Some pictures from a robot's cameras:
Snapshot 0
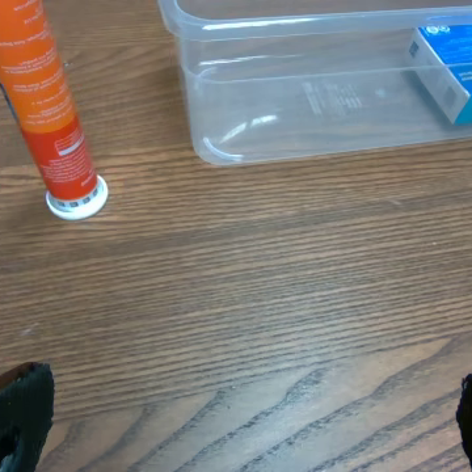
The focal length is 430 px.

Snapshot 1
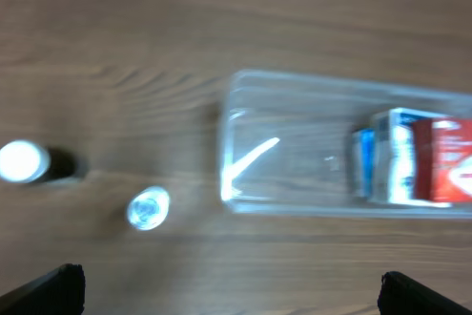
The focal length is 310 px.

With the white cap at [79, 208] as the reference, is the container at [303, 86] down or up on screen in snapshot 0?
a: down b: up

b

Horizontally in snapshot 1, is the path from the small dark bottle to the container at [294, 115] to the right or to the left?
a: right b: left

a

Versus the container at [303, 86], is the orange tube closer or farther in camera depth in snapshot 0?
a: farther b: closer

b

